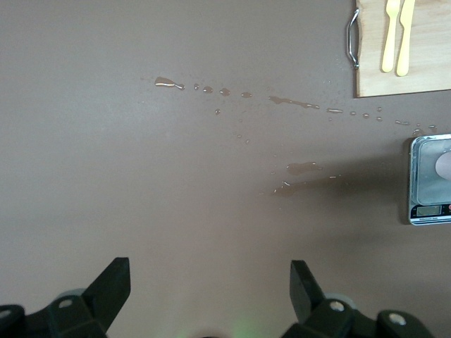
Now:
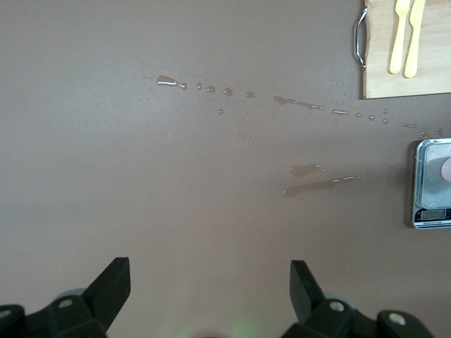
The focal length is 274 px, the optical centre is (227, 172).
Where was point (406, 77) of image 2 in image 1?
[398, 75]
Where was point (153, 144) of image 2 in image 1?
[151, 144]
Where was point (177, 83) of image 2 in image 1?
[174, 84]
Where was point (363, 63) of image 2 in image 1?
[356, 63]
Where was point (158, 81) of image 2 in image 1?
[156, 82]
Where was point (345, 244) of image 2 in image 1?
[343, 242]
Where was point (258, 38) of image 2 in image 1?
[253, 39]
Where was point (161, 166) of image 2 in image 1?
[160, 166]
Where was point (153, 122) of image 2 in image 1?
[152, 122]
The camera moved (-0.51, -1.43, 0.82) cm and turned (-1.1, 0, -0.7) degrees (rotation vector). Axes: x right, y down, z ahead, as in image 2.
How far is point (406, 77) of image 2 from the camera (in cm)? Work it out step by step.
In image 1: (398, 75)
Lens distortion: small
Corrected for the turn = (398, 75) rotated by (1.1, 0, 0.7) degrees = (400, 71)
Parallax in x = 400 - 406 = -6 px, too small to triangulate
Estimated depth ≈ 55.0 cm
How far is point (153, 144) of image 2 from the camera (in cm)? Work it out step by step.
In image 1: (151, 144)
Lens distortion: small
Corrected for the turn = (151, 144) rotated by (1.1, 0, 0.7) degrees = (151, 138)
Parallax in y = 138 - 144 = -6 px, too small to triangulate
Estimated depth ≈ 59.6 cm
